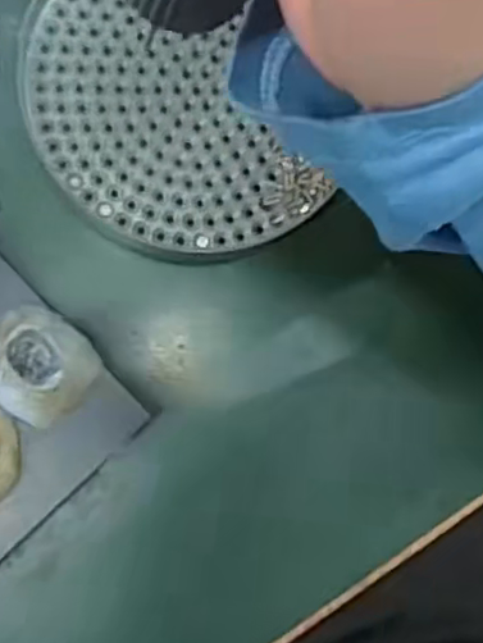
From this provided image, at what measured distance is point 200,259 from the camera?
0.875ft

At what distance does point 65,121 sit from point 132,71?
29 millimetres

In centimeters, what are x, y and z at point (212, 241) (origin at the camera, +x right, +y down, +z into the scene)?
(-1.0, -2.7, 26.6)

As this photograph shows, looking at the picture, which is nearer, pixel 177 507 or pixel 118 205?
pixel 118 205

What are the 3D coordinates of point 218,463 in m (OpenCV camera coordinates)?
(-0.009, 0.053, 0.294)

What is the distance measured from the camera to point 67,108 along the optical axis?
0.865 feet

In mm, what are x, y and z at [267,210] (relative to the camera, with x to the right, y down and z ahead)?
(8, -38, 269)

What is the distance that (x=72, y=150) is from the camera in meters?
0.262

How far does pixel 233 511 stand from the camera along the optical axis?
1.001 feet

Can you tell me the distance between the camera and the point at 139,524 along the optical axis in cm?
28.9

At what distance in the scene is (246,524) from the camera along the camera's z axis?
0.310 m

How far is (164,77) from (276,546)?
18.5 cm

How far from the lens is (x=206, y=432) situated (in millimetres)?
285

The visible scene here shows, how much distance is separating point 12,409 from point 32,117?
0.097m

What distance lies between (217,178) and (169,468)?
104 millimetres

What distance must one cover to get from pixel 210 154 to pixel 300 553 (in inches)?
6.45

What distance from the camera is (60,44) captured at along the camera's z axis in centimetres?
26.5

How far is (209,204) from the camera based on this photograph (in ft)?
0.879

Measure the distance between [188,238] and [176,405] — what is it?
0.058 metres

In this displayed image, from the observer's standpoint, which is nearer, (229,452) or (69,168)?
(69,168)
